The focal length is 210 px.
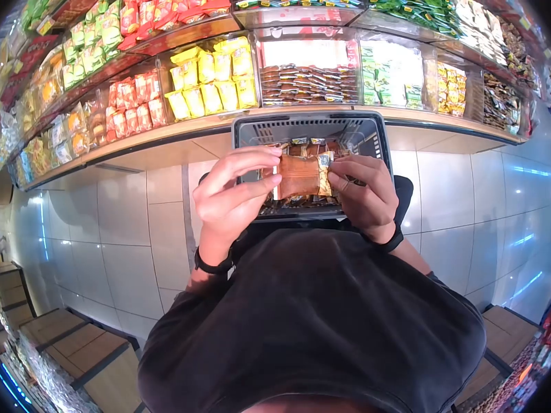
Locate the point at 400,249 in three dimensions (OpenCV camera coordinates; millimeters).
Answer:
(221, 75, 322)

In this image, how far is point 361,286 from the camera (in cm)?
23.6

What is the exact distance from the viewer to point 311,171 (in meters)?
0.229

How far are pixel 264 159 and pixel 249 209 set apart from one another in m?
0.066

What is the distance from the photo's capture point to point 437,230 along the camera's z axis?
1.098m

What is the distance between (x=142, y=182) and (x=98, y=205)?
1.703 ft

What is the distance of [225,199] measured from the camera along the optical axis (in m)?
0.207

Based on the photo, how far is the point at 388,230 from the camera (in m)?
0.311

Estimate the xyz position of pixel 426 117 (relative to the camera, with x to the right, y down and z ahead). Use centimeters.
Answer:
(53.7, -31.5, 56.2)

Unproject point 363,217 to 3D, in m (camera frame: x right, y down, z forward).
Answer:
(0.112, 0.014, 0.256)

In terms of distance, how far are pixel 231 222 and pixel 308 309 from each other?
13.5 centimetres

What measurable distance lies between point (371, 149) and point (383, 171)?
51.9 cm

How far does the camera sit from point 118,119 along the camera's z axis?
1.806 feet

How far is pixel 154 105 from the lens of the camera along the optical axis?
0.544 m

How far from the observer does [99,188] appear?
1.221 metres

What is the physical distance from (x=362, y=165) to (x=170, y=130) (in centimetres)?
65.3

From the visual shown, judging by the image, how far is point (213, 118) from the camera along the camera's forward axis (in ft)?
1.938

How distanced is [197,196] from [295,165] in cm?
11.1
